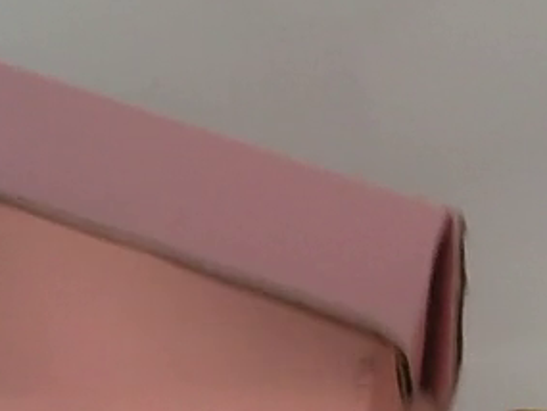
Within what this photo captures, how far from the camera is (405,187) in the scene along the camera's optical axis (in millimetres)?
272

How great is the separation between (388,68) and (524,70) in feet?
0.168

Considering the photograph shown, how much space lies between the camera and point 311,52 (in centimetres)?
29.9

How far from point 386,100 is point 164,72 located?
0.099 m

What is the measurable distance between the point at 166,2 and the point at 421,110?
0.420 feet

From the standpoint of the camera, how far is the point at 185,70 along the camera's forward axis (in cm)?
31.9

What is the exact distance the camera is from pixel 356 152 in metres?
0.282

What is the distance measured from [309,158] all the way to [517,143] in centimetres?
7.8

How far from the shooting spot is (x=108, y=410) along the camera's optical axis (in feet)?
0.440

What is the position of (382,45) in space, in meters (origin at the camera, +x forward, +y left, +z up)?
(0.288, -0.043, 0.063)

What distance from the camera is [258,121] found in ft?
0.986

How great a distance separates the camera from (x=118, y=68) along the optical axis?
0.332 meters

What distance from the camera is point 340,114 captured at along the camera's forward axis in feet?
0.945

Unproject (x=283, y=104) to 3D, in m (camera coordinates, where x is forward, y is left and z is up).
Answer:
(0.298, -0.004, 0.040)

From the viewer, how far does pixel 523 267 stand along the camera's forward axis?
251mm

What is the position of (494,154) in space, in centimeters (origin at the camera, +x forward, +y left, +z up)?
(26.3, -7.9, 1.8)
